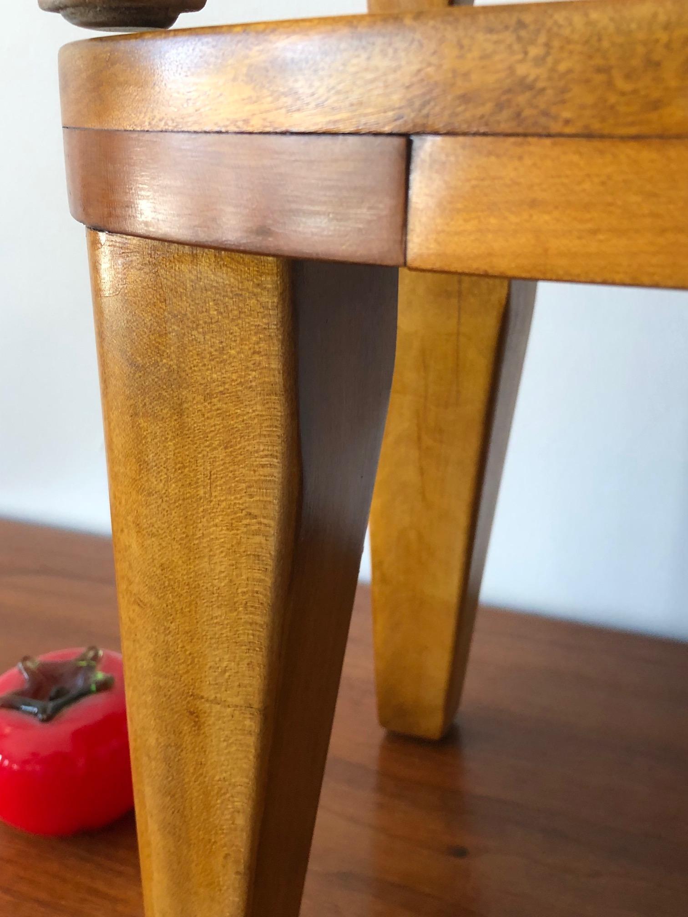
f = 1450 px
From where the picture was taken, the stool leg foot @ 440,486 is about 66.0 cm away.
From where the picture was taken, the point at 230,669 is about 48.0 cm away.
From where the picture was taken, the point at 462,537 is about 66.5 cm away.
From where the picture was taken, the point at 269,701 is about 48.0 cm away.
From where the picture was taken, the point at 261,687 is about 47.7 cm away.
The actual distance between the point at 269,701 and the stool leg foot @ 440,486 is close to 20.4 cm.
